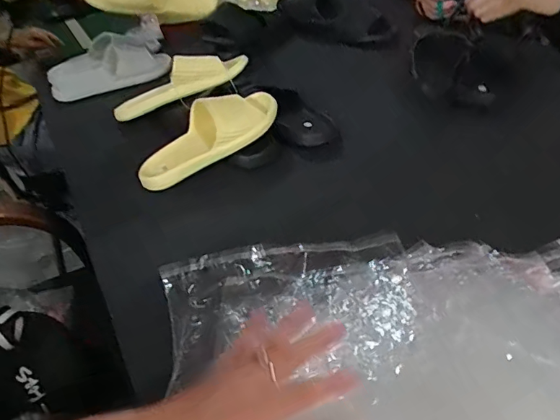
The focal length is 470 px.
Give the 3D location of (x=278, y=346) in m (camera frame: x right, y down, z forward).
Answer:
(-0.001, 0.106, 0.369)

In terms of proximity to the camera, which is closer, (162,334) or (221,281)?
(221,281)

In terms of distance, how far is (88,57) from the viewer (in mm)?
1116

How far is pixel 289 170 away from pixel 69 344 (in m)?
0.49

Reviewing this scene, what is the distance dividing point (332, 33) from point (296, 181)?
27.00 inches

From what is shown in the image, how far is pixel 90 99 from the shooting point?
3.321ft

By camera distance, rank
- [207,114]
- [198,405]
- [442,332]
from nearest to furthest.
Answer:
1. [198,405]
2. [442,332]
3. [207,114]

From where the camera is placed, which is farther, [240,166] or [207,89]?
[207,89]

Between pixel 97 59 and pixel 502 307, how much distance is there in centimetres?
100.2

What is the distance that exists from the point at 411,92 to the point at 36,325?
831 mm

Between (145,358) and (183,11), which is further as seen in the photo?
(183,11)

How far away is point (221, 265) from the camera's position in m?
0.53

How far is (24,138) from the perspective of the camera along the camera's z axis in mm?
1221

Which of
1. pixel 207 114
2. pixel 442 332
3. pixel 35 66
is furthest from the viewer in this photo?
pixel 35 66

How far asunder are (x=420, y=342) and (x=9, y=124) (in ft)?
3.95

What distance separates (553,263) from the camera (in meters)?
0.51

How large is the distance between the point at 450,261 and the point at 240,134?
15.18 inches

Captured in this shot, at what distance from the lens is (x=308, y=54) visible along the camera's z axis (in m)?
1.16

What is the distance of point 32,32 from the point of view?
1.49 m

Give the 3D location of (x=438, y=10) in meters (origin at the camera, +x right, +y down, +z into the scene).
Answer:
(0.344, -0.433, 1.025)

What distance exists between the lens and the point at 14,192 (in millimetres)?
1421

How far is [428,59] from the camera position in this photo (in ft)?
3.05

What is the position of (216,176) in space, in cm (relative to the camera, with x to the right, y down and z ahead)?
(-10.0, -5.3, 74.7)
